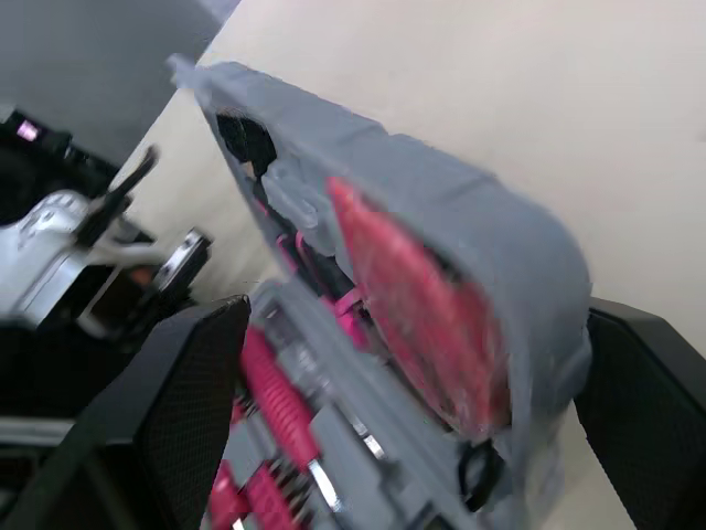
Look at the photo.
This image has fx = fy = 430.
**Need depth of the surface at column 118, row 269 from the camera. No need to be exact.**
roughly 9 in

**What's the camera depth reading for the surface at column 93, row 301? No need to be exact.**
roughly 9 in

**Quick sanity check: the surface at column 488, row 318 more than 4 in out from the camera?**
no

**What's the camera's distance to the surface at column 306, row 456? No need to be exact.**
roughly 8 in

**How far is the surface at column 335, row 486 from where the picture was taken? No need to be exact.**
roughly 7 in

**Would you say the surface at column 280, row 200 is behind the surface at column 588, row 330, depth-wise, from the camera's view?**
yes

